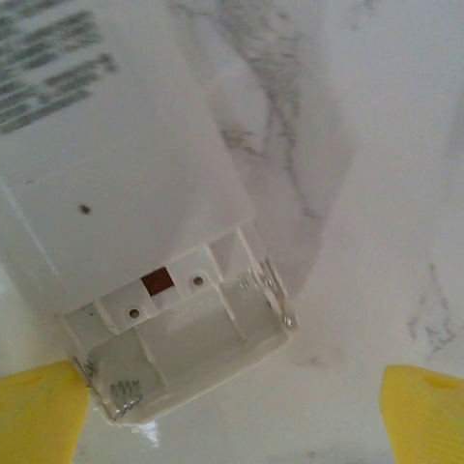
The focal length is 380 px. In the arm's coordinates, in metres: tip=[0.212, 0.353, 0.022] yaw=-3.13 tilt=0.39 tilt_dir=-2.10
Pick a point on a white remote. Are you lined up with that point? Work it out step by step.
White remote: at (105, 184)
Going straight down, the gripper lands at: (229, 370)
Error right in the image ≈ -0.027 m
Error up in the image ≈ 0.047 m
Image right, in the arm's axes = (cos(yaw), sin(yaw)) = (cos(-3.13), sin(-3.13)) = (-1.000, -0.012)
Image up, in the arm's axes = (-sin(yaw), cos(yaw)) = (0.012, -1.000)
Move = error right · image right + error up · image up = -0.027 · (-1.000, -0.012) + 0.047 · (0.012, -1.000) = (0.028, -0.047) m
Target = tip + move = (0.212, 0.353) + (0.028, -0.047) = (0.240, 0.306) m
Length of the move = √(0.028² + (-0.047)²) = 0.055 m
Lined up (within 0.02 m)? 0.055 ≥ 0.02, so no
